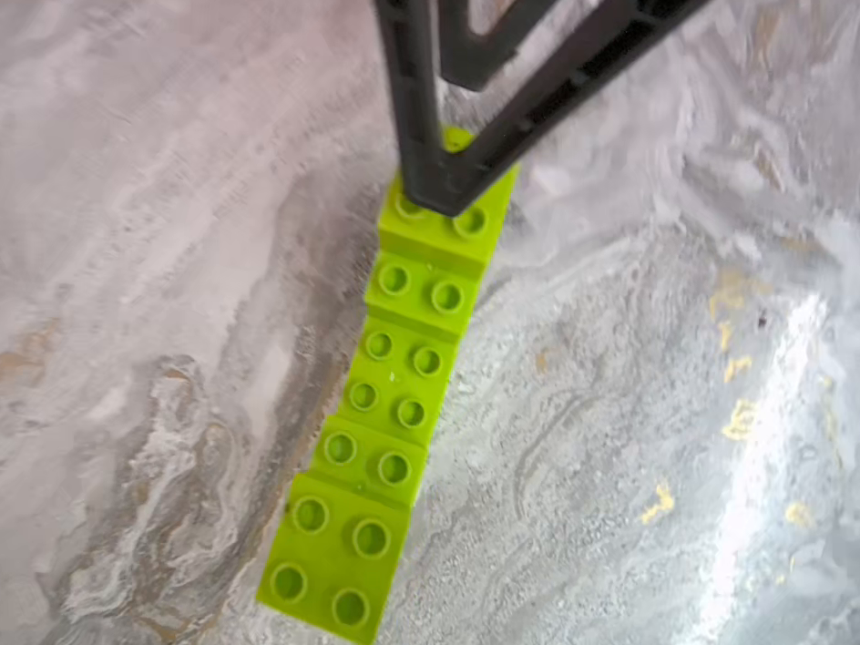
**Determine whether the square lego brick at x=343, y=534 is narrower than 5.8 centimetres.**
Yes

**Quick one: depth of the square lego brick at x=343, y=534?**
6.3 inches

